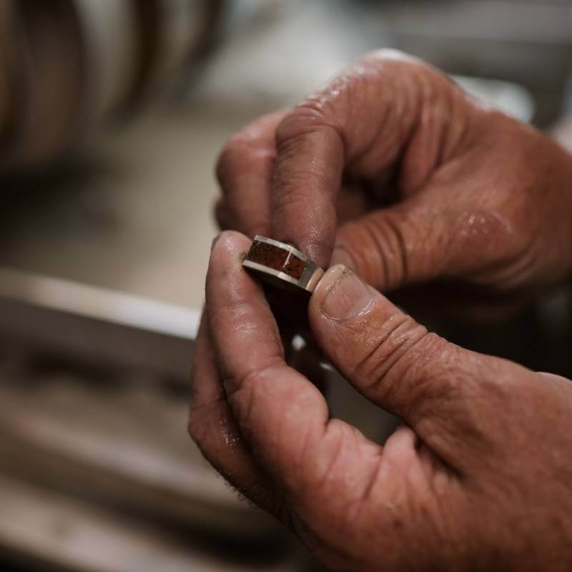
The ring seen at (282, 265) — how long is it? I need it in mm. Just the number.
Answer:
21
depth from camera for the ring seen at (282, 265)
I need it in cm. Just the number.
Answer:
26.3
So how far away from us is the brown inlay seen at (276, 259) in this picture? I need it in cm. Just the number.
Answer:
26.3
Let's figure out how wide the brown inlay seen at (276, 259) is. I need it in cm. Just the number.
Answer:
0.6
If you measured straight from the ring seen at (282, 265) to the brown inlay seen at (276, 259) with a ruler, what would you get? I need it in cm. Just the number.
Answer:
0.3
